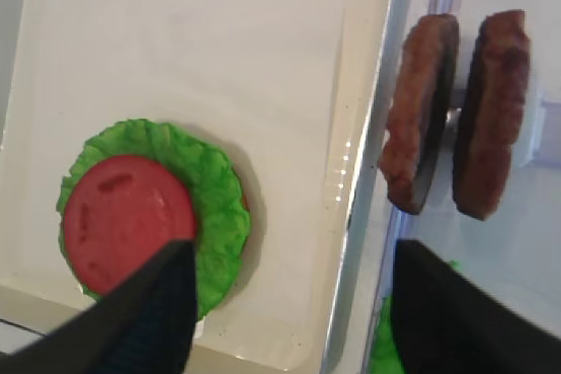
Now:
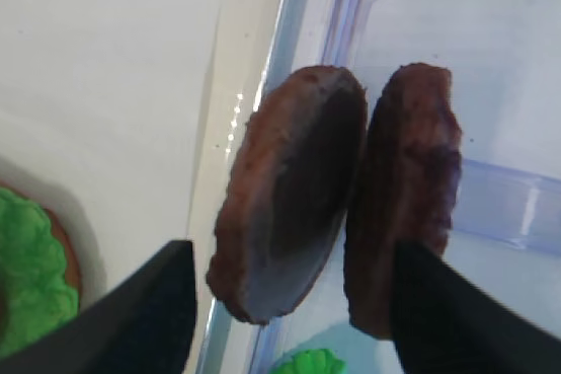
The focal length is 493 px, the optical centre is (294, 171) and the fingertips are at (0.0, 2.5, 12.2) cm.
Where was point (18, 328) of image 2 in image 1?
[209, 242]
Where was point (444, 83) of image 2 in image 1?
[517, 16]
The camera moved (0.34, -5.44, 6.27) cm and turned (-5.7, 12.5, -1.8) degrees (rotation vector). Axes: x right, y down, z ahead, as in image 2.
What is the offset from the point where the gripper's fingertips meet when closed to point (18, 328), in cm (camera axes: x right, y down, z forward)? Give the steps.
Same point in image 1: (209, 242)
Lens distortion: small
With the camera's turn undone = (209, 242) rotated by (5.7, -12.5, 1.8) degrees = (92, 191)
Disparity in y = 191 − 328 = -137 px
Pixels from centre = 191 − 171 = 20 px
Depth = (focal length × move down − pixels from centre × move ahead) / disparity = (493 × (-5.44) − 20 × 6.27) / (-137) = (-2681.92 − 125.4) / (-137) = -2807.32 / (-137) = 20.5 cm
Right of the camera ≈ -11.4 cm
Down from the camera ≈ 6.4 cm
Offset = (right, down, depth) − fingertips = (-11.4, 6.4, 20.5) − (0.0, 2.5, 12.2) = (-11.4, 3.9, 8.3) cm
Is that point where the fingertips would close? no
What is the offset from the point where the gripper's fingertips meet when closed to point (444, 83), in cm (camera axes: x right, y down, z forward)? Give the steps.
Same point in image 1: (517, 16)
Lens distortion: small
With the camera's turn undone = (517, 16) rotated by (5.7, -12.5, 1.8) degrees = (408, -21)
Disparity in y = -21 − 83 = -104 px
Pixels from centre = -21 − 171 = -192 px
Depth = (focal length × move down − pixels from centre × move ahead) / disparity = (493 × (-5.44) − (-192) × 6.27) / (-104) = (-2681.92 − (-1203.84)) / (-104) = -1478.08 / (-104) = 14.2 cm
Right of the camera = (x − centre x) × depth / focal length = (444 − 294) × 14.2 / 493 = 4.3 cm
Down from the camera = (y − centre y) × depth / focal length = (83 − 171) × 14.2 / 493 = -2.5 cm
Offset = (right, down, depth) − fingertips = (4.3, -2.5, 14.2) − (0.0, 2.5, 12.2) = (4.3, -5.0, 2.0) cm
Is that point where the fingertips would close? no
